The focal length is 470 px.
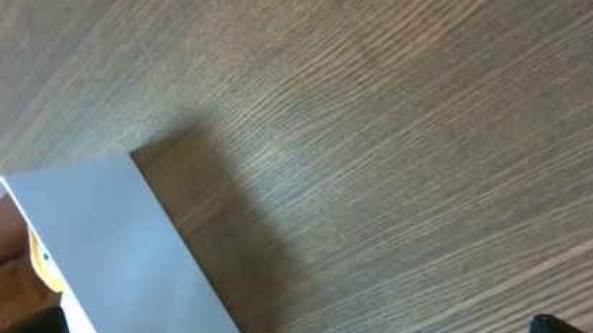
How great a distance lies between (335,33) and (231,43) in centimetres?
6.5

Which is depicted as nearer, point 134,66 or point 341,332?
point 341,332

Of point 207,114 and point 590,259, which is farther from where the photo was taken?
point 207,114

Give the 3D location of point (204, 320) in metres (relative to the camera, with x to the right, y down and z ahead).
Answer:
(-0.057, 0.096, 0.291)

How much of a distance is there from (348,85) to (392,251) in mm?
95

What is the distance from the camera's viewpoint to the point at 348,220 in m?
0.265

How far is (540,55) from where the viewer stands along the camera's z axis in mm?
214

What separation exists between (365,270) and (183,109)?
151mm

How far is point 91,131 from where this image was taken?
1.098ft

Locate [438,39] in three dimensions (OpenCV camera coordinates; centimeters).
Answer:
(7.1, -6.4, 23.1)

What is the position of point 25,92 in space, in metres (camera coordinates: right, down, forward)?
(-0.206, -0.056, 0.356)

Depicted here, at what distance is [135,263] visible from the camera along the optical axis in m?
0.276

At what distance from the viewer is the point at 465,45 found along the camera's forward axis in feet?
0.741

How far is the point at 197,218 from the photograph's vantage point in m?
0.308

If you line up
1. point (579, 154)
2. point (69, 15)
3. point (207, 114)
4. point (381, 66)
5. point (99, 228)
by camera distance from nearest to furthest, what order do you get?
point (579, 154), point (381, 66), point (99, 228), point (207, 114), point (69, 15)

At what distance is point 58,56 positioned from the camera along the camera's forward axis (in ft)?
1.104

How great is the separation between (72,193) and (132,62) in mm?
96

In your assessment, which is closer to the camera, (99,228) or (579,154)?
(579,154)

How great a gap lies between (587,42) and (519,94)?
0.118 ft

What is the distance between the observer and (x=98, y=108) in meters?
0.328

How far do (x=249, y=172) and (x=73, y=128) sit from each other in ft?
0.481

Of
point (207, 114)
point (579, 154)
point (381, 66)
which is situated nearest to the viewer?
point (579, 154)

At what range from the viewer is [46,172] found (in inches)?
10.41
